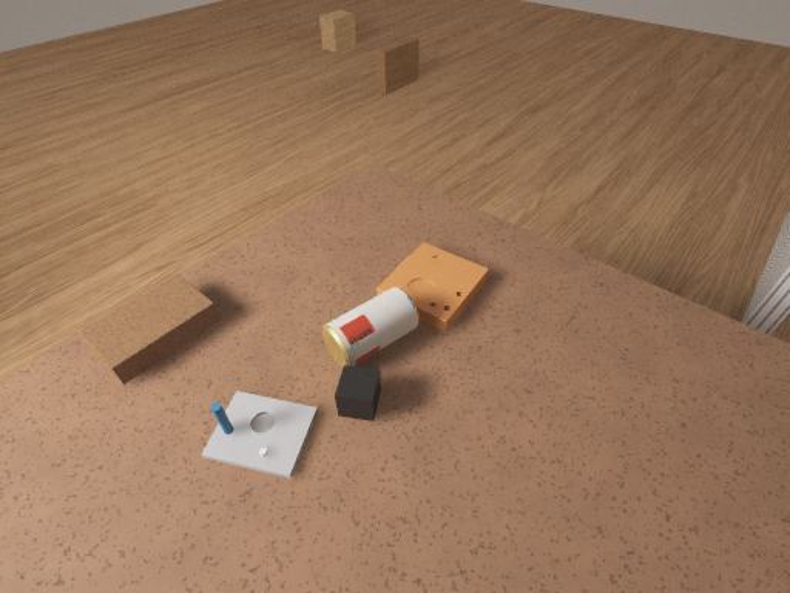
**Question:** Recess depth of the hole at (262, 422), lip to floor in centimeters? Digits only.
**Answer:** 0.4

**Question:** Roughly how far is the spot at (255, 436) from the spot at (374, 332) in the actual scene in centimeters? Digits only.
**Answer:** 18.9

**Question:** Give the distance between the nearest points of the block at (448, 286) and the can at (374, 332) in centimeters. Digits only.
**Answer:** 0.8

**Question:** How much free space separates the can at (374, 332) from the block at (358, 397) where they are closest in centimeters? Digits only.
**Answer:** 1.3

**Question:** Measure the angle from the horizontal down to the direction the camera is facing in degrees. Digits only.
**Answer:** 45

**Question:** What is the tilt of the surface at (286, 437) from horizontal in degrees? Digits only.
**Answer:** 0

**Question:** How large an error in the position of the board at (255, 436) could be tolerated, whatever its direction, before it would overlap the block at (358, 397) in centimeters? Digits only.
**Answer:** 2.7

